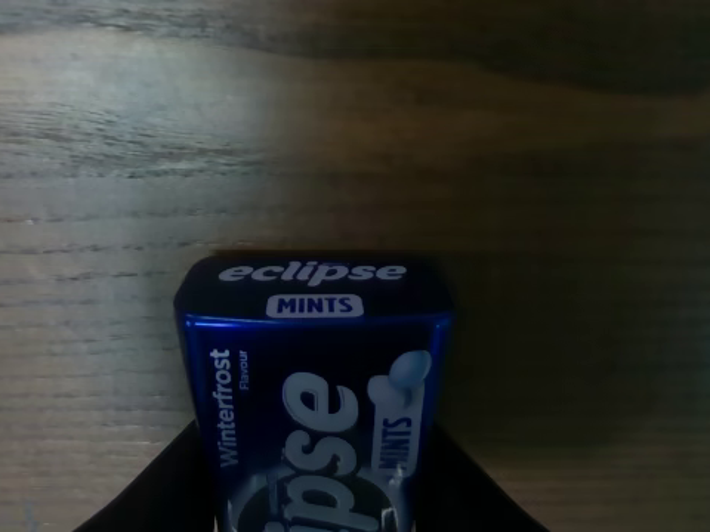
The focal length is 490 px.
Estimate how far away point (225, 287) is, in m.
0.070
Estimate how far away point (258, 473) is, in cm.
7.3
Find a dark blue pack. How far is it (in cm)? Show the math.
Pixel: (315, 330)
Edges: (193, 392), (437, 392)
Span in the image = 437 - 193 = 244 px
Actual span: about 3.4 cm
Depth = focal length * actual span / span in the image = 490 * 3.4 / 244 = 6.8 cm
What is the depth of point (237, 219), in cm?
8.1
